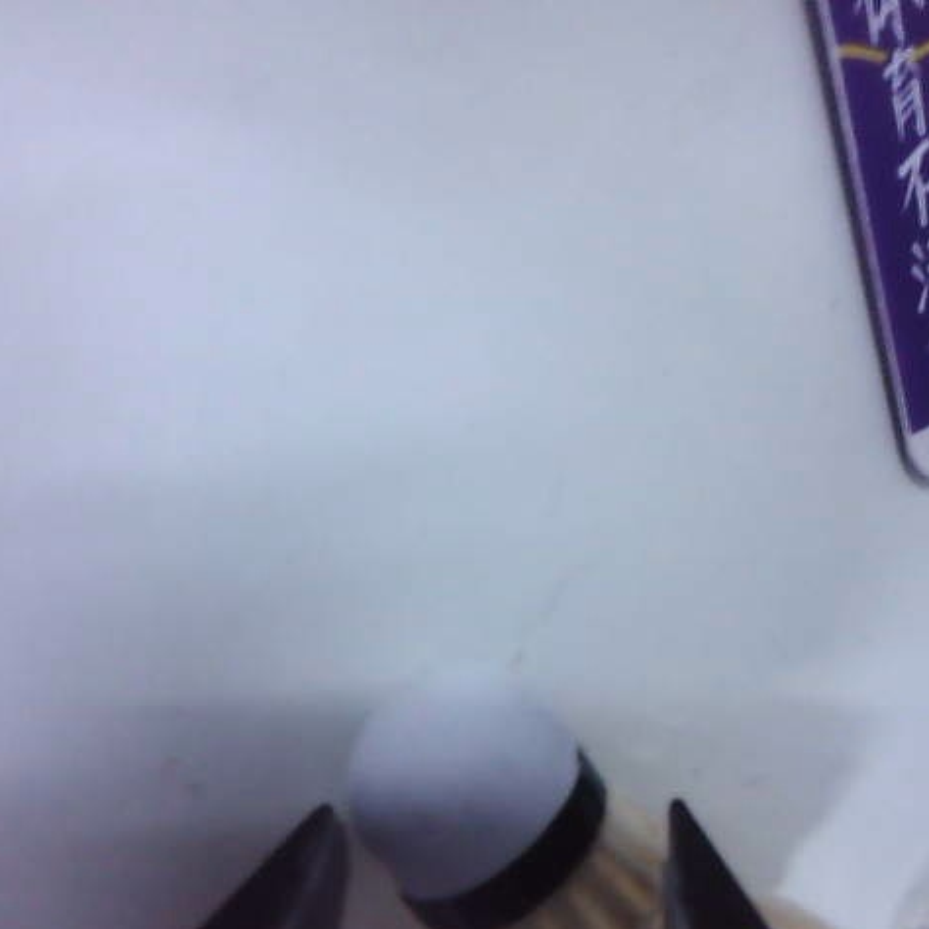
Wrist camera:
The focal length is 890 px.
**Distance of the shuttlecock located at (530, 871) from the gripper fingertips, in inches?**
I'd put it at 0.3 in.

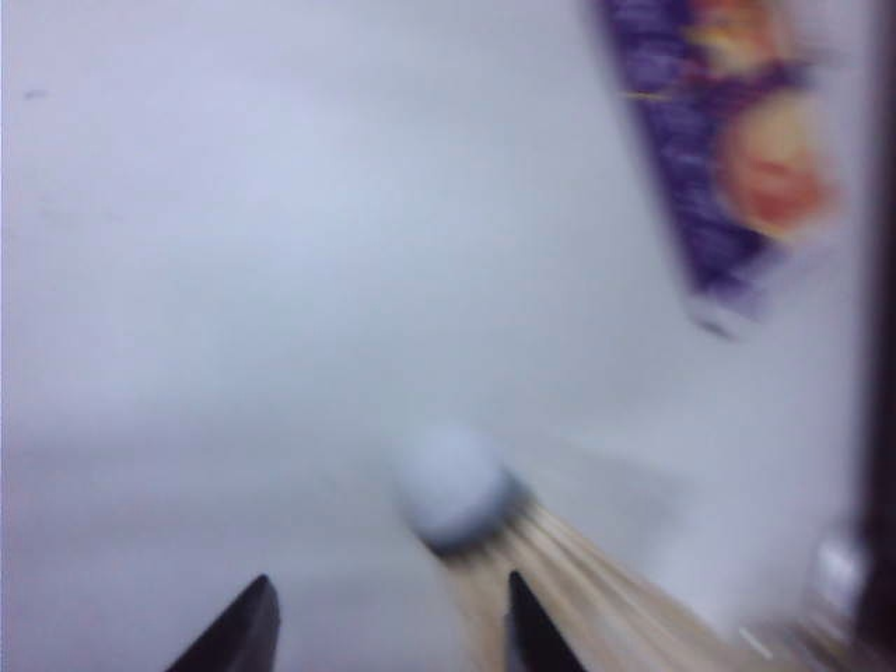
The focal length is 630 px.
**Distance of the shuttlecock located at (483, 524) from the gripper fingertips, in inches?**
I'd put it at 2.8 in.

